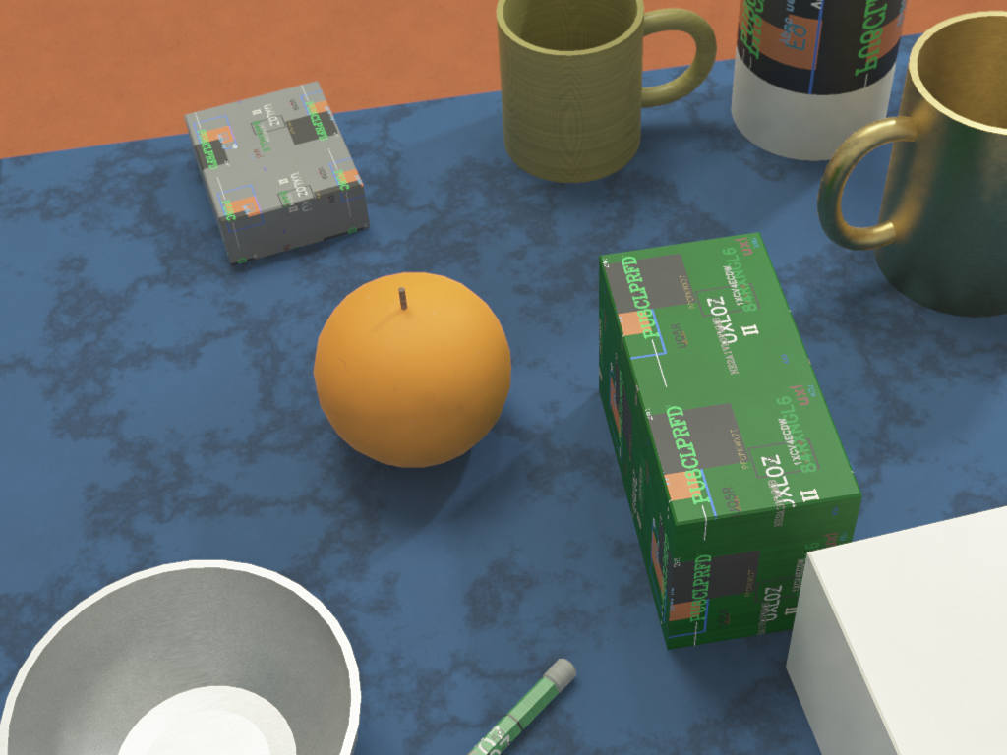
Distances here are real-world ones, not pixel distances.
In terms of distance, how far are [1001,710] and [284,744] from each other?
9.61 inches

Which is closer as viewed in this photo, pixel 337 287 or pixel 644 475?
pixel 644 475

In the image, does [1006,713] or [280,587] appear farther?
[280,587]

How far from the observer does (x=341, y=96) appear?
187.3 cm

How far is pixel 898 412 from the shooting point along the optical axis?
631 millimetres

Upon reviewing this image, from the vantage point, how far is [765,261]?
578 millimetres

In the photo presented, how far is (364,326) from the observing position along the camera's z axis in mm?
581

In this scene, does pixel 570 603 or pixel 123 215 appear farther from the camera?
pixel 123 215

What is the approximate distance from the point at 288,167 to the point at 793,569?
31.2cm

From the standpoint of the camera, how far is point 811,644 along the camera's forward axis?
1.695 feet

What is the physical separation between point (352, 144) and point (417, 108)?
40mm

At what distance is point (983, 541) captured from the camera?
0.498 meters

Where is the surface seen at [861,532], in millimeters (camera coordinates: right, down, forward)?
(140, 60, 593)

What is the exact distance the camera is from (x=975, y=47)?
25.44 inches

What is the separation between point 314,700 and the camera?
54.0 centimetres

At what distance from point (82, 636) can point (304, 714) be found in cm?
8.3

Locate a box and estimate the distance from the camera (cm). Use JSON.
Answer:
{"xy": [276, 172], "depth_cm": 70.4}

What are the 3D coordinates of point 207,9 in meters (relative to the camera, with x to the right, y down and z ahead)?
(-0.389, -0.485, 2.003)
